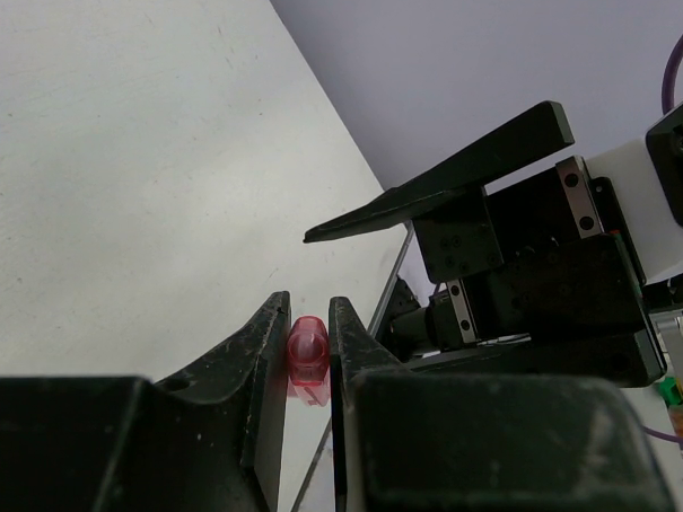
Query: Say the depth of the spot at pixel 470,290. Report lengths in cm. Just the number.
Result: 24.5
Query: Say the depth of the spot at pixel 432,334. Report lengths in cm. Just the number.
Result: 58.3
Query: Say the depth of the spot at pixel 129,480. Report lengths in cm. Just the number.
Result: 3.7
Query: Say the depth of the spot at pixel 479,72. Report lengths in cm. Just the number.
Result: 67.7
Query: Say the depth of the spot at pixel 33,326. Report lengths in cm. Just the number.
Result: 27.4
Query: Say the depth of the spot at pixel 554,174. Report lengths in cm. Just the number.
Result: 21.1
